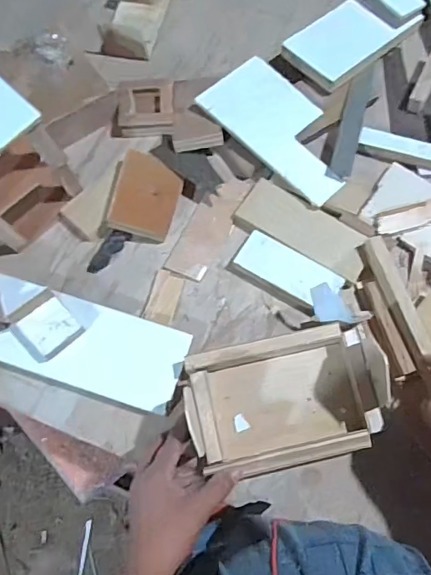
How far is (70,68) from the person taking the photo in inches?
26.23

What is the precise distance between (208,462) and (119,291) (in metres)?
0.237

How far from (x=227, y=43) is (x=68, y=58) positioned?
0.739ft

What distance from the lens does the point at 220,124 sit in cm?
62.7

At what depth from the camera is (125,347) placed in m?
0.555

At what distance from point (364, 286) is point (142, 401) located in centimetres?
29.3

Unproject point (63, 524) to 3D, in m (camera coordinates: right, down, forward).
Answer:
(-0.376, 0.599, 1.210)

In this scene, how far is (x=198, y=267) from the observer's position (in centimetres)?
59.2

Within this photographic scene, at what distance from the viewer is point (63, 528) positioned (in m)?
1.207

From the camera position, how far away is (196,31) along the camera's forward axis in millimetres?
729

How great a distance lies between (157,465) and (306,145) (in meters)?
0.445

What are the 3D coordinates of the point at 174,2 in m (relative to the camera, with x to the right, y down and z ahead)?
(-0.058, -0.429, 0.748)

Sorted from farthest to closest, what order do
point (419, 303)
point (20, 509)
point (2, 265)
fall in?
point (20, 509) → point (2, 265) → point (419, 303)

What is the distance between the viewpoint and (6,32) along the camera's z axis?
0.738 m

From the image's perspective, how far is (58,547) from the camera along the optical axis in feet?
3.921

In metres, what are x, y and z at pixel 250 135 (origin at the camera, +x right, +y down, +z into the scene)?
(0.048, -0.196, 0.621)

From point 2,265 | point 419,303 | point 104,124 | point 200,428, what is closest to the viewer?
point 200,428

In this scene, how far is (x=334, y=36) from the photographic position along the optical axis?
66.1 cm

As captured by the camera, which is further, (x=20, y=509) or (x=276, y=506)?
(x=20, y=509)

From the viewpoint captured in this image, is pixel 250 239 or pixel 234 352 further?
pixel 250 239

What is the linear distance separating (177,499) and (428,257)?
0.399 metres

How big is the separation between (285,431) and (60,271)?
0.337 metres

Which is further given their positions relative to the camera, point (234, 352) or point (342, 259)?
point (342, 259)
